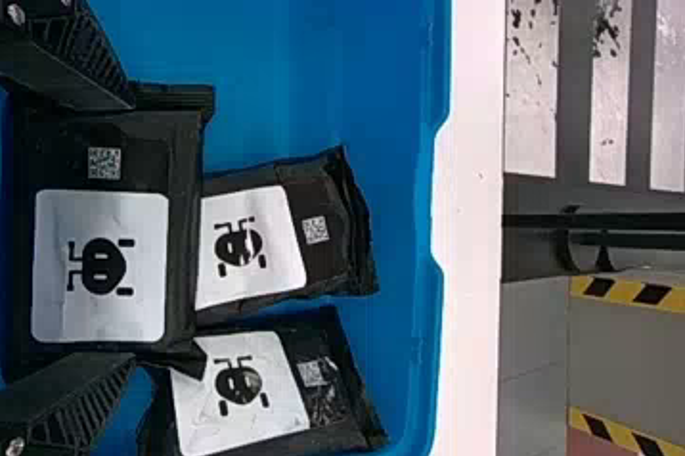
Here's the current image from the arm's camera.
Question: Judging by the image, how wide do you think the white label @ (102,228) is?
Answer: 2.2 inches.

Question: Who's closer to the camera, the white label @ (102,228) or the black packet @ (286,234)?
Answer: The white label.

